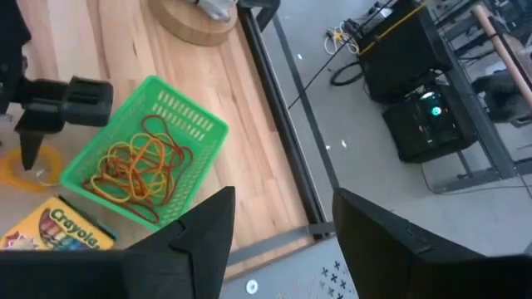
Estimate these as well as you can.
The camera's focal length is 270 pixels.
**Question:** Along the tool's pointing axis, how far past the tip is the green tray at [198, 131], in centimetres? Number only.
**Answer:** 25.1

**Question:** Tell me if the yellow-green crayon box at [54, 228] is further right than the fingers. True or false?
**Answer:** false

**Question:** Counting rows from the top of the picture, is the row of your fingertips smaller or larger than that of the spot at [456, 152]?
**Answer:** larger

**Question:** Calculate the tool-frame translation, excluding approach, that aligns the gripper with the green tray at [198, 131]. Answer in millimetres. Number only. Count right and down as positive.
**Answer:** -100, 47

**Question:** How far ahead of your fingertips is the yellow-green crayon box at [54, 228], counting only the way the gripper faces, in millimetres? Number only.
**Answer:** 106

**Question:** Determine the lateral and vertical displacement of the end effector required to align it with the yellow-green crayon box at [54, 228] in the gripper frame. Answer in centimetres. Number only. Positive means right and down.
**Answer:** -20.1, 9.5

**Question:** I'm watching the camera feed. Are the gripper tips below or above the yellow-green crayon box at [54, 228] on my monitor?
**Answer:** above

